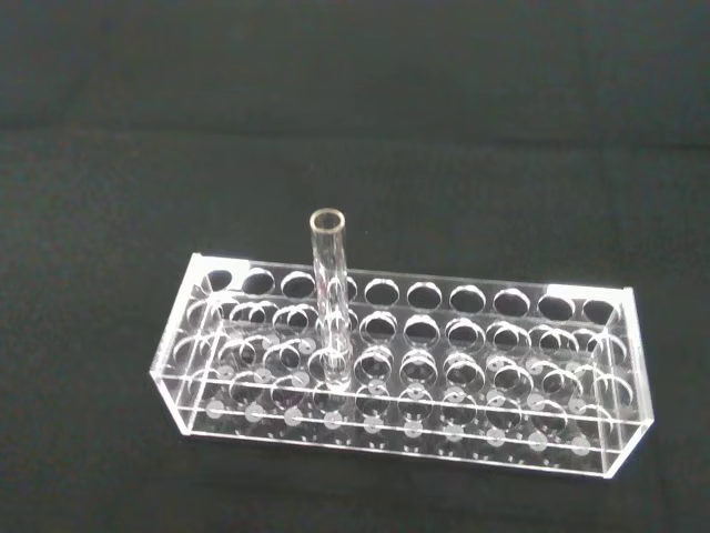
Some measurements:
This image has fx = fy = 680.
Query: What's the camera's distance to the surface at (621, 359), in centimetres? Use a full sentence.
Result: Looking through the camera, the surface at (621, 359) is about 35.7 centimetres away.
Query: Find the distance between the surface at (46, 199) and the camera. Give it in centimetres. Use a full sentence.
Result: The camera is separated from the surface at (46, 199) by 52.8 centimetres.
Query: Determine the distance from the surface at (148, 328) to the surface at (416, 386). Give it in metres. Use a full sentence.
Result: In the real scene, the surface at (148, 328) and the surface at (416, 386) are separated by 0.193 metres, point to point.
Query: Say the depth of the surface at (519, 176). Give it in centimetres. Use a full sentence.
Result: The surface at (519, 176) is at a depth of 53.2 centimetres.
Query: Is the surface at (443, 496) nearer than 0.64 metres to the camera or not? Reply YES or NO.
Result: YES
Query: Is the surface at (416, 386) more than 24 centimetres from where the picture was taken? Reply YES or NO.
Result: YES
